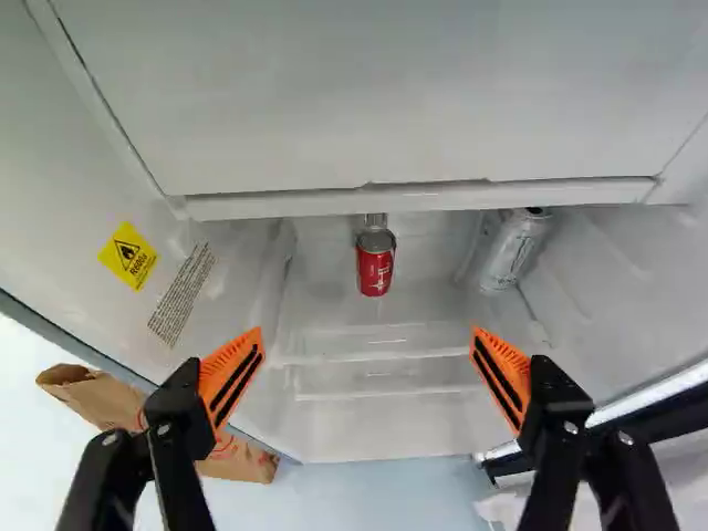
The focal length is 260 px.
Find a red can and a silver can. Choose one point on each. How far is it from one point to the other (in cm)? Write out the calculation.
Red can: pixel (374, 243), depth ~ 35.8 cm
Silver can: pixel (520, 238), depth ~ 33.1 cm
Difference across the image ~ 18.2 cm
Depth difference = 35.8 - 33.1 = 2.7 cm
Total distance = sqrt(difference across the image**2 + depth difference**2) = sqrt(18.2**2 + 2.7**2) = 18.4 cm
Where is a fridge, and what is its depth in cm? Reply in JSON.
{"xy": [207, 248], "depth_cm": 22.7}
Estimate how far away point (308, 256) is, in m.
0.567
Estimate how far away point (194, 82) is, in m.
0.122
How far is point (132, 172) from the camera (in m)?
0.151
